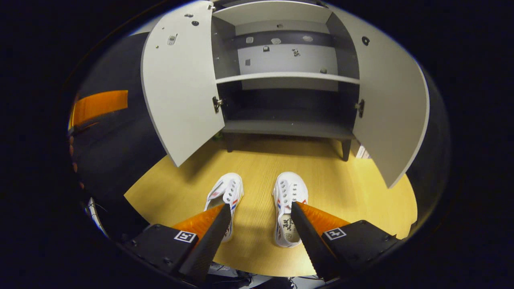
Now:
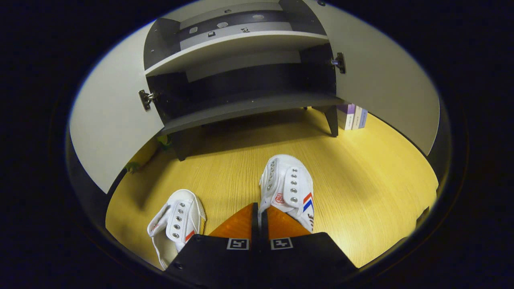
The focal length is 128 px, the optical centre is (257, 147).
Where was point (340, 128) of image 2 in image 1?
[352, 155]
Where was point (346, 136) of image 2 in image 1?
[354, 162]
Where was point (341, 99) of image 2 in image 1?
[355, 136]
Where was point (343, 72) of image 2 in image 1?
[360, 116]
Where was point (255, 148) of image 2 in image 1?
[286, 156]
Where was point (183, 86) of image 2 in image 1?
[239, 93]
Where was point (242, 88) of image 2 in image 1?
[287, 105]
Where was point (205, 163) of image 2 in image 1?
[248, 158]
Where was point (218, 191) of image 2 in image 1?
[255, 179]
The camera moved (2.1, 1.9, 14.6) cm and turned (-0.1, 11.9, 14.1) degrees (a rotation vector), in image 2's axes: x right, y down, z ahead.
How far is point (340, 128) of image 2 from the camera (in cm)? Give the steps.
Same point in image 1: (352, 155)
Lens distortion: too large to triangulate
Estimated depth ≈ 36.5 cm
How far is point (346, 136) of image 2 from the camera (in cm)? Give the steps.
Same point in image 1: (354, 162)
Lens distortion: too large to triangulate
Estimated depth ≈ 32.4 cm
